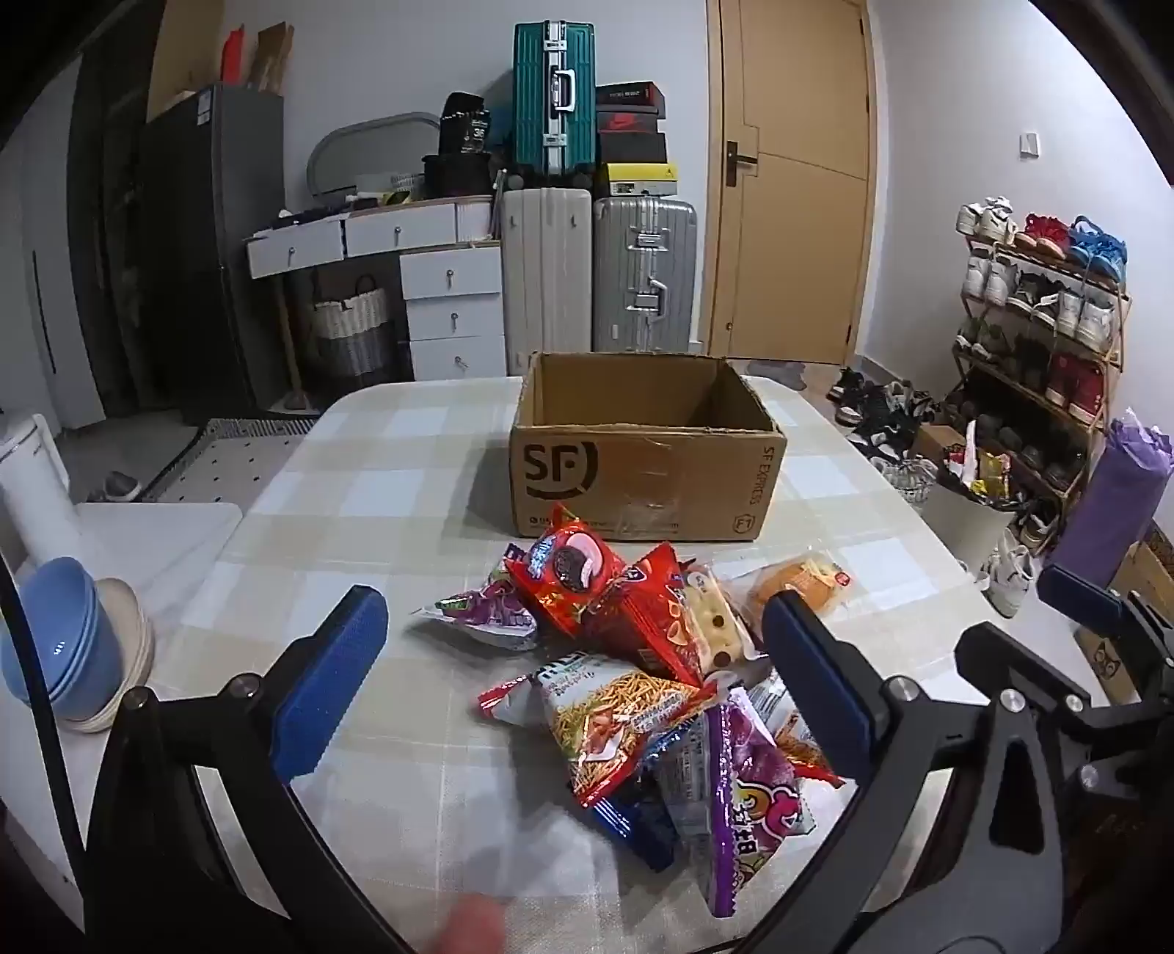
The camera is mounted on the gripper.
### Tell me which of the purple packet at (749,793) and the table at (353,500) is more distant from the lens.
The farther one is the table.

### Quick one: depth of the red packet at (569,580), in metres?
The depth is 0.246 metres.

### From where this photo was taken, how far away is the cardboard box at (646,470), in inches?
12.6 inches, roughly.

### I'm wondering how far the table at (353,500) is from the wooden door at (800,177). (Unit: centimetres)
Somewhere around 231.2 centimetres.

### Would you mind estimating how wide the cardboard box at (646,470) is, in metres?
My estimate is 0.200 metres.

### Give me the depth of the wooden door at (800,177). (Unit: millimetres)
The camera is 1679 millimetres from the wooden door at (800,177).

